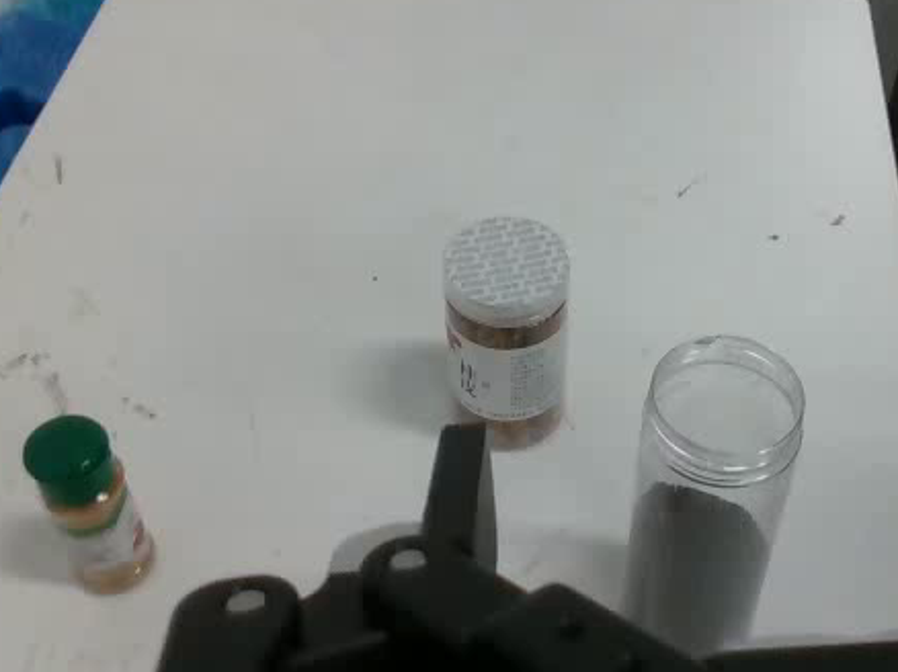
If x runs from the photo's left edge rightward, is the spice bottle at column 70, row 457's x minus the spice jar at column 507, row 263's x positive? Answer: No
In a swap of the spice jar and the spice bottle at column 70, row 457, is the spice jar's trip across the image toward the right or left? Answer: Left
